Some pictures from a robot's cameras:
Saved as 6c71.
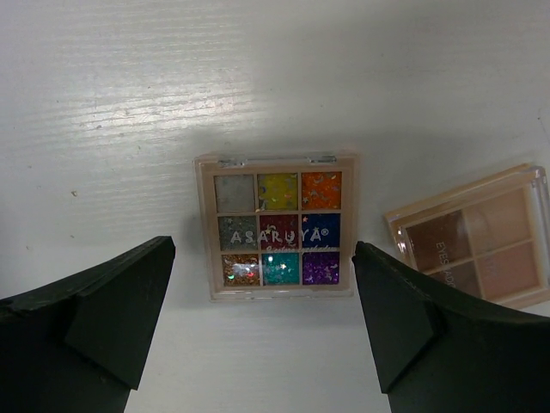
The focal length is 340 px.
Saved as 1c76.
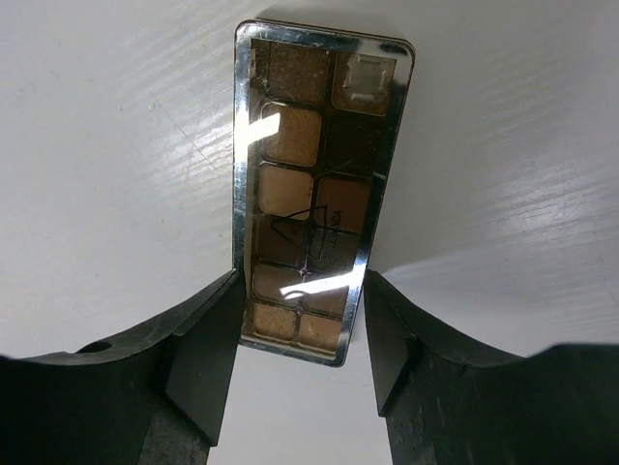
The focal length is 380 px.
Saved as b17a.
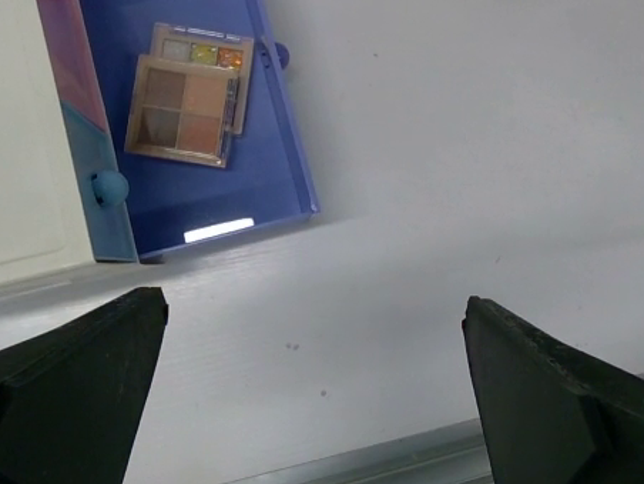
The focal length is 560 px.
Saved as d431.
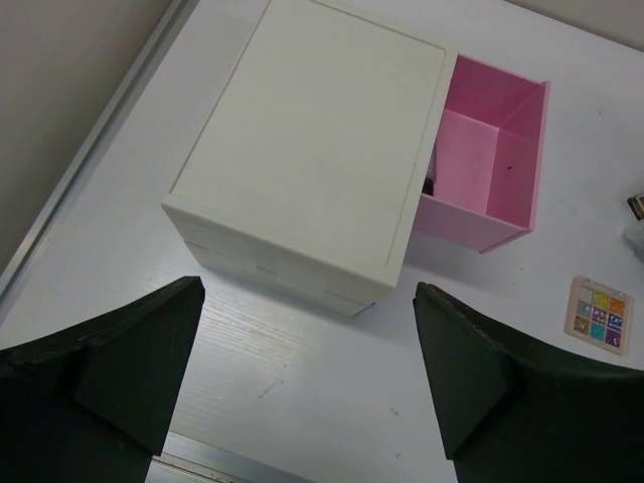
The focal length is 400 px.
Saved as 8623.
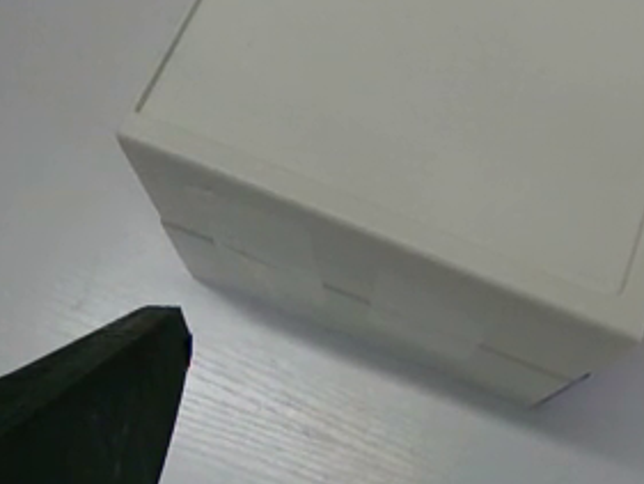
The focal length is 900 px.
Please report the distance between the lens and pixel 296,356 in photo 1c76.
That's 16.9 cm.
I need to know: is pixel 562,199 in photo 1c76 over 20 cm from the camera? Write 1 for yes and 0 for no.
0
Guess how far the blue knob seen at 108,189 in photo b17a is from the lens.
Around 27.5 cm.
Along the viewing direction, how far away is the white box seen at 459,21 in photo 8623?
Around 28.7 cm.
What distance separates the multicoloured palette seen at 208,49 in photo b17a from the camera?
The camera is 40.0 cm from the multicoloured palette seen at 208,49 in photo b17a.
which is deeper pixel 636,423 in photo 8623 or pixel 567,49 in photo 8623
Pixel 636,423 in photo 8623, by depth.
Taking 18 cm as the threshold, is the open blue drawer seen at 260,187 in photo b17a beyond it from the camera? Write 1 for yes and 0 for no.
1
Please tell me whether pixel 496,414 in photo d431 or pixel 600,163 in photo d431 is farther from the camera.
Pixel 600,163 in photo d431 is further away.
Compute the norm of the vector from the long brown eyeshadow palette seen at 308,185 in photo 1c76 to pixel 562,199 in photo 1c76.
The distance is about 8.6 cm.
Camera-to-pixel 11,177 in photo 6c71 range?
About 15.7 cm.
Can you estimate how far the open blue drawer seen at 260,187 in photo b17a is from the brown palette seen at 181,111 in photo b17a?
~7.4 cm
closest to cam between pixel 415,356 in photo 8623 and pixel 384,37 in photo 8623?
Pretty sure it's pixel 384,37 in photo 8623.
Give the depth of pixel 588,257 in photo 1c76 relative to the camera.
Roughly 13.5 cm from the viewpoint.
